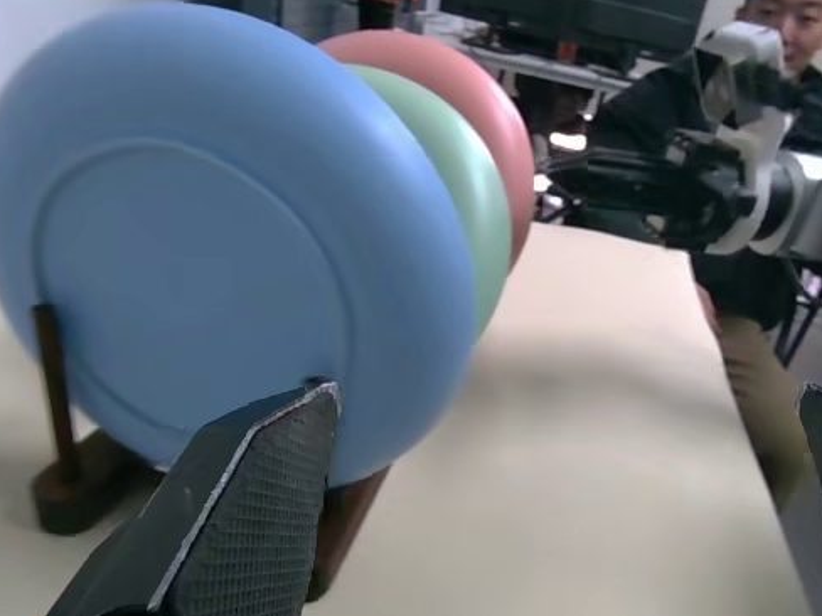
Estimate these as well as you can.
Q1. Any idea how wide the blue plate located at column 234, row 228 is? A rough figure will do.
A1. It measures about 17 centimeters.

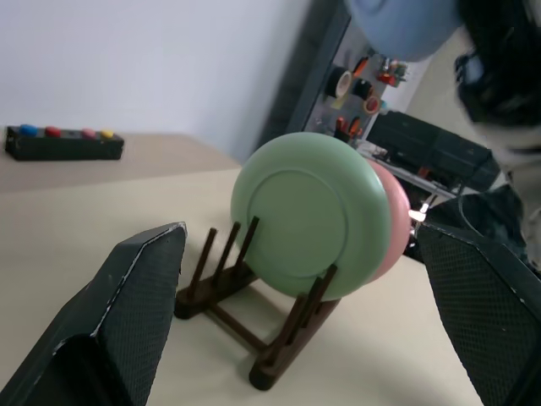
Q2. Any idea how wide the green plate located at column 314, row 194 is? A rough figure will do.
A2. It measures about 18 centimeters.

